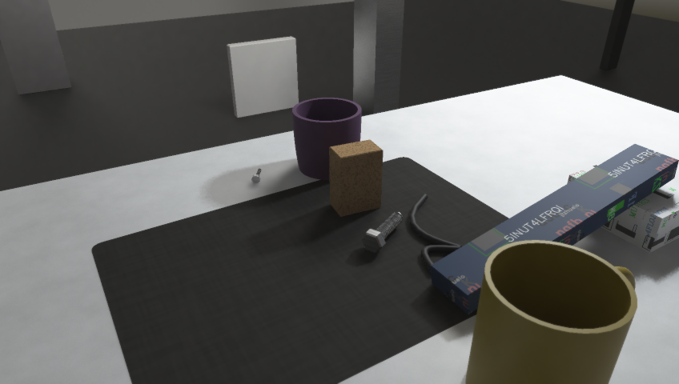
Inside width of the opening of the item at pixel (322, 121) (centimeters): 6.8
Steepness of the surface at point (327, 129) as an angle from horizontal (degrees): 90
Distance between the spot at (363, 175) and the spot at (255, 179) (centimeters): 13.6
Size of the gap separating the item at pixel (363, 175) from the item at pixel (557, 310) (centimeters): 19.7
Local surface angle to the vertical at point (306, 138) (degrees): 1
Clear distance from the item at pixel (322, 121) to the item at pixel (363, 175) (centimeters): 4.3
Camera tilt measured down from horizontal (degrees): 30
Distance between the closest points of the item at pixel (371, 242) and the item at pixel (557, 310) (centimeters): 12.7
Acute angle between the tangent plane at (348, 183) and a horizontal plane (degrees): 90
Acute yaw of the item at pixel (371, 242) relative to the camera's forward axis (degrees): 33
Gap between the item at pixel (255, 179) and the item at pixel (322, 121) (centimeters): 4.3
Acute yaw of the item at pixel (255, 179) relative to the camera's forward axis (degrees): 3
